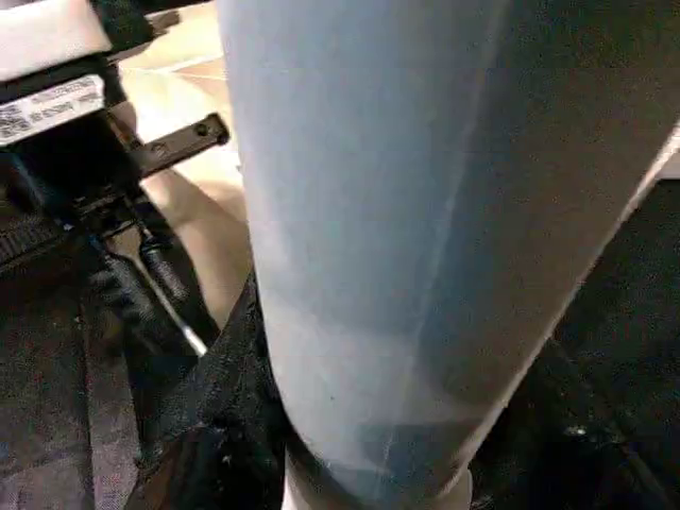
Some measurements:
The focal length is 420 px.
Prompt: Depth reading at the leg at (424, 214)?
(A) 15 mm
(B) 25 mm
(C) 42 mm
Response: C

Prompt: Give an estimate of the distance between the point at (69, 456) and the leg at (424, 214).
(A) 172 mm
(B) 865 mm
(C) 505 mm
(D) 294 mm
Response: A

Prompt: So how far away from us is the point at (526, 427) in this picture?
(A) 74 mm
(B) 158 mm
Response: A

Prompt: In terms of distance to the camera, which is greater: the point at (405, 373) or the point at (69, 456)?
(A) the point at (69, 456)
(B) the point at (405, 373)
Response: A

